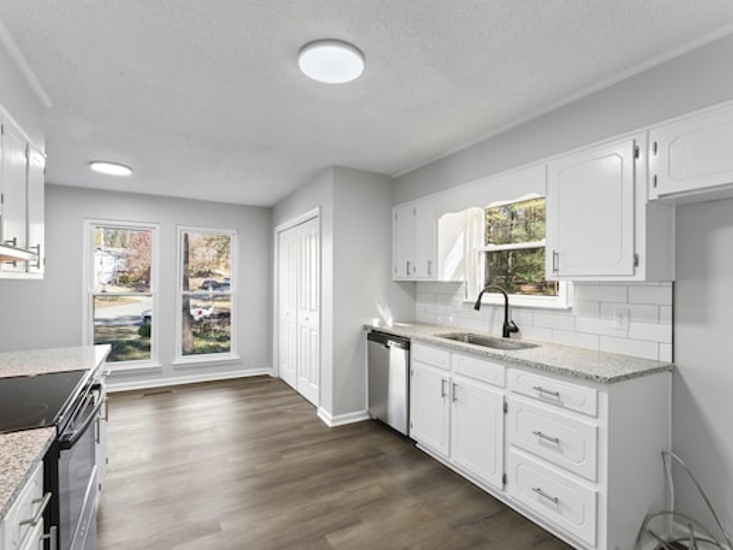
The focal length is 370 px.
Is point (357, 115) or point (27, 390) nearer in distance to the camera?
point (27, 390)

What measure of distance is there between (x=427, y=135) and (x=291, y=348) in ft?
10.3

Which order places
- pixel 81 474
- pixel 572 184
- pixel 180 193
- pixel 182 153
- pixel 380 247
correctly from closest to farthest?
pixel 81 474 → pixel 572 184 → pixel 182 153 → pixel 380 247 → pixel 180 193

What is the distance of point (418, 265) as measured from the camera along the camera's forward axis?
11.8ft

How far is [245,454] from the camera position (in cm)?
296

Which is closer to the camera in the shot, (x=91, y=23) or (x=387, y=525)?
(x=91, y=23)

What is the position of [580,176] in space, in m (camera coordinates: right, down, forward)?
(1.29, -0.60, 2.32)

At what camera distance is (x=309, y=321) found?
429 cm

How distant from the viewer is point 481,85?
2.25 metres

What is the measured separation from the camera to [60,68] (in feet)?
6.51

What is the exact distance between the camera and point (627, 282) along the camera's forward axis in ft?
7.36

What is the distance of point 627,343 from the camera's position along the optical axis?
2.29 metres

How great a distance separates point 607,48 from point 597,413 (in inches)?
71.3

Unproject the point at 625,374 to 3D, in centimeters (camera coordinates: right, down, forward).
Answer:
(125, 48, 186)

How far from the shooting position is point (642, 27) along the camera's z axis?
178cm

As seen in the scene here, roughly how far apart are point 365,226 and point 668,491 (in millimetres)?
2937

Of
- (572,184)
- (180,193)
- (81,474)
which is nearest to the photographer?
(81,474)

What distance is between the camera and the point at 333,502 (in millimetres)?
2359

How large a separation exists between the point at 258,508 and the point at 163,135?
2770 millimetres

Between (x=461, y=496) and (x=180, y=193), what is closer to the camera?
(x=461, y=496)

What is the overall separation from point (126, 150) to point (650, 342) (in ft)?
13.5

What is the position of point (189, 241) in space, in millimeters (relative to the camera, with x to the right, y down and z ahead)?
(-2449, -457, 5072)

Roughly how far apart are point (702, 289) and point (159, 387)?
536 cm
